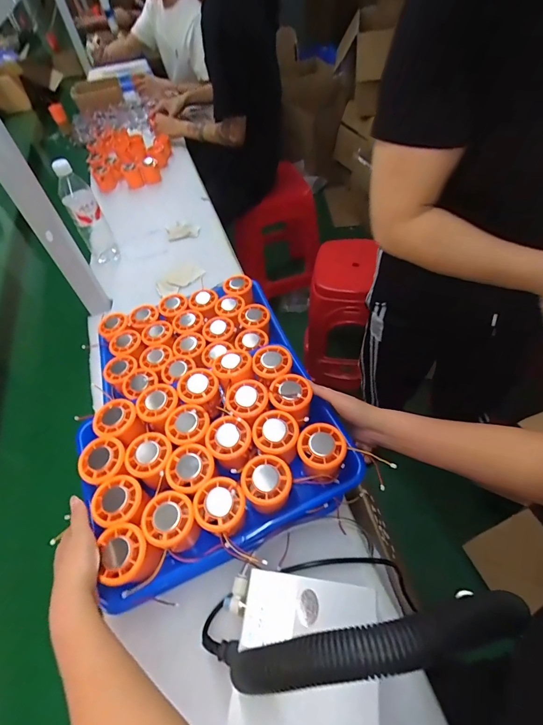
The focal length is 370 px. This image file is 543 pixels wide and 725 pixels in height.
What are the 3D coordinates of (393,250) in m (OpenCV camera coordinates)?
(0.177, -0.163, 0.532)

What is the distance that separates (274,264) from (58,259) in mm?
1116

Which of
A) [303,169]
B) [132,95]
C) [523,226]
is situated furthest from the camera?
[303,169]

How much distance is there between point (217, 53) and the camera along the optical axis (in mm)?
949

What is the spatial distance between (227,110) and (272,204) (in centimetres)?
39.9

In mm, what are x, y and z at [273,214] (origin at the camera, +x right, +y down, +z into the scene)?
(7, -594, 1471)

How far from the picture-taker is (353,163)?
6.762ft

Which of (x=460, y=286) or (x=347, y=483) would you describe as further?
(x=460, y=286)

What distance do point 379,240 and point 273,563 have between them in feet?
1.500

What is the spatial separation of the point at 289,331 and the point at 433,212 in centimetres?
128.7

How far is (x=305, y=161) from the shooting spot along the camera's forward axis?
230.9 centimetres

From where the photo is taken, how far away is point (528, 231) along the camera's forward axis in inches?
26.54

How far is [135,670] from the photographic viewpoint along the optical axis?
0.280 m

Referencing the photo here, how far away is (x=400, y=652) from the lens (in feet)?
0.764

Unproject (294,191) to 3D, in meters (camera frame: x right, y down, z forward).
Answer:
(0.085, -0.641, 1.377)

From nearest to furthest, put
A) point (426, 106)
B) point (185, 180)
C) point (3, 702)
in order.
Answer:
1. point (426, 106)
2. point (3, 702)
3. point (185, 180)

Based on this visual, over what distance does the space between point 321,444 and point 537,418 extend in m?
0.409

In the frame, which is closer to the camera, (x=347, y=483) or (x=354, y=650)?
(x=354, y=650)

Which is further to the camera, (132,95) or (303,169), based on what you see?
(303,169)

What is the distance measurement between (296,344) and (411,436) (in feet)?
4.396

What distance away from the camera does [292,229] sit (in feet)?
4.934

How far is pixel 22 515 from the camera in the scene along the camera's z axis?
60.6 cm

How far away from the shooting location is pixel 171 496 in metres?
0.413
